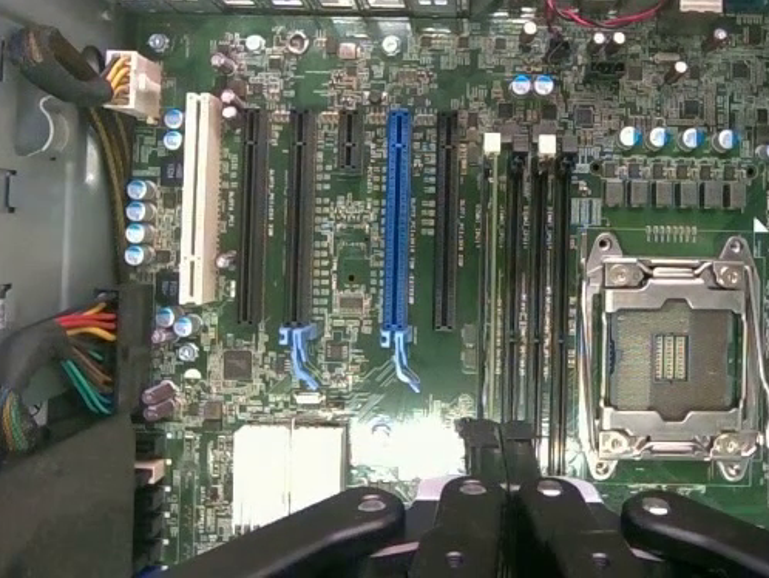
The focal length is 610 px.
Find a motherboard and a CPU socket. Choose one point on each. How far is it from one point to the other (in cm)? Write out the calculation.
Motherboard: pixel (604, 238), depth ≈ 25.7 cm
CPU socket: pixel (670, 354), depth ≈ 25.4 cm
Gap in the image plane ≈ 5.6 cm
Depth gap = 25.7 − 25.4 = 0.3 cm
Total distance = √(gap in the image plane² + depth gap²) = √(5.6² + 0.3²) = 5.6 cm
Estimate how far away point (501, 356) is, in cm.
25.5
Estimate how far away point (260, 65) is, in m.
0.261
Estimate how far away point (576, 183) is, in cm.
25.9
